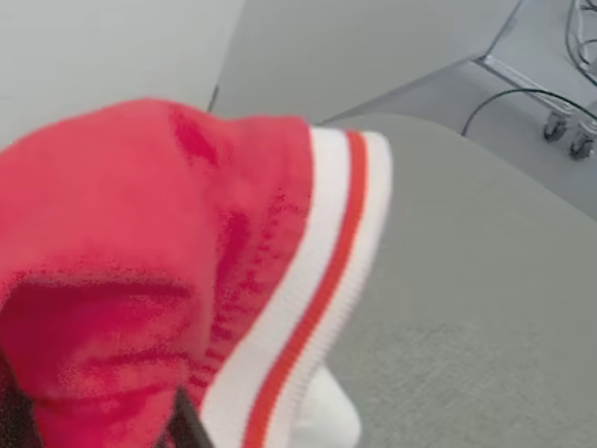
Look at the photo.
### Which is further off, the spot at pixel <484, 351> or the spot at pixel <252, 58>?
the spot at pixel <252, 58>

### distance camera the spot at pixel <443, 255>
0.594 m

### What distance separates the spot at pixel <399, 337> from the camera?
0.485 m

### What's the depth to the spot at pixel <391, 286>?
0.527 m

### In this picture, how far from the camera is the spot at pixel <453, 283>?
0.566 m

